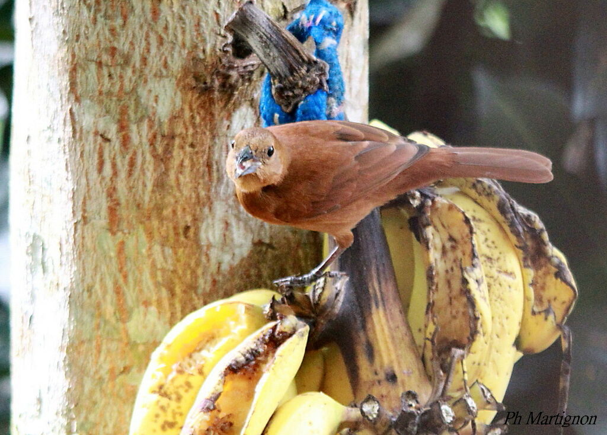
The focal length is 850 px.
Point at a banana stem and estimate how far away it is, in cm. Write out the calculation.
Position in the image: (376, 323)
Endpoints: (361, 221), (390, 410)
Size in the image = √((390 - 361)² + (410 - 221)²) = 191 px
Physical size ≈ 9.7 cm
Distance = focal length · physical size / size in the image = 850 · 9.7 / 191 = 43.2 cm
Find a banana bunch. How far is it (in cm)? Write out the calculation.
Position in the image: (474, 287)
Endpoints: (443, 142), (494, 416)
Size in the image = √((494 - 443)² + (416 - 142)²) = 279 px
Physical size ≈ 14.7 cm
Distance = focal length · physical size / size in the image = 850 · 14.7 / 279 = 44.8 cm
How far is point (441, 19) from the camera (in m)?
0.57
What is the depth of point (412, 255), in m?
0.46
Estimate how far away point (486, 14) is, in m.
0.53
